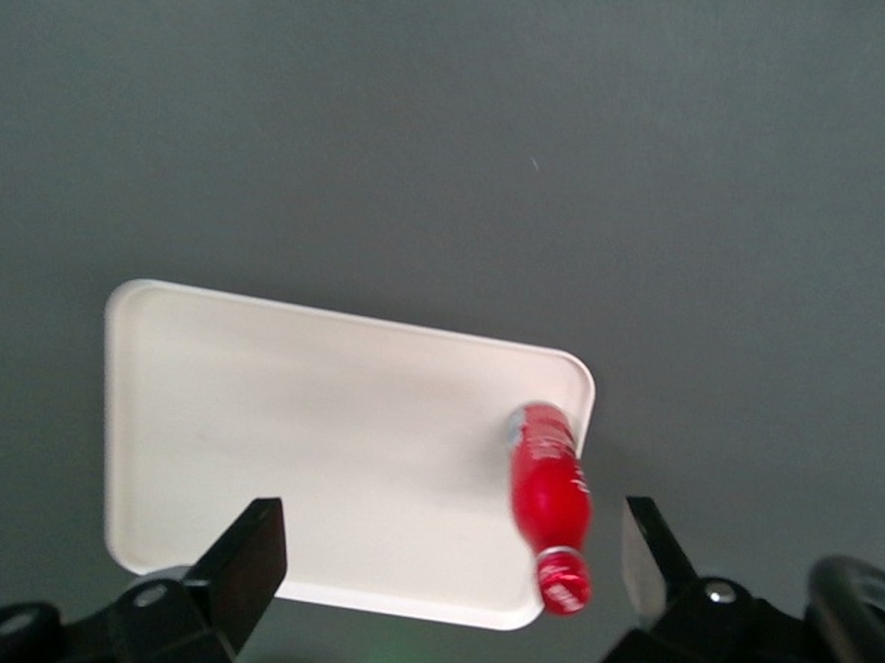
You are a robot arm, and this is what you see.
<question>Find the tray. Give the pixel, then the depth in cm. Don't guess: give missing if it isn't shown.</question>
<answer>298,444, 47.2 centimetres</answer>
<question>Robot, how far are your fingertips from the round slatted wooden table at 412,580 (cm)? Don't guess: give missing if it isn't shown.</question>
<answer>missing</answer>
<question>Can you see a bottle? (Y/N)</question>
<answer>Y</answer>
